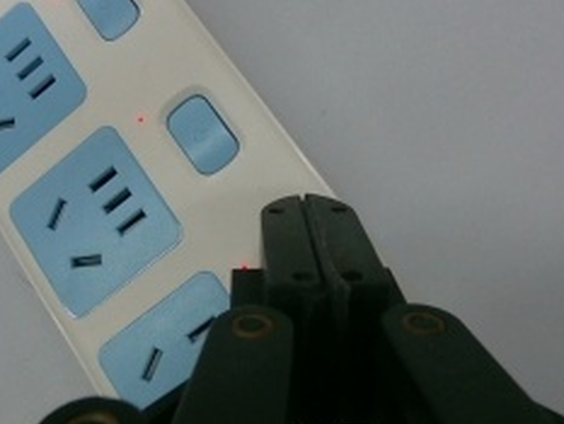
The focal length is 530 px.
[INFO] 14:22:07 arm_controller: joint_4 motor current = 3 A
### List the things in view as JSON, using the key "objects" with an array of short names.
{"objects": ["power strip", "blue sockets", "blue switches", "black gripper", "grey surface"]}

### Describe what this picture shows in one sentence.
A black gripper with its jaws together is held over a white power strip with blue sockets and blue switches, lying on a plain grey surface.

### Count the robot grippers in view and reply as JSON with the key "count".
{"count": 1}

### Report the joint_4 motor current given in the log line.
3 A

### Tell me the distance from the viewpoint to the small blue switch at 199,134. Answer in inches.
4.7

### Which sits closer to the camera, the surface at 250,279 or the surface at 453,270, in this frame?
surface at 250,279

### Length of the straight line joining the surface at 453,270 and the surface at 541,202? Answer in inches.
1.1

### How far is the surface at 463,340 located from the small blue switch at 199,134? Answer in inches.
2.9

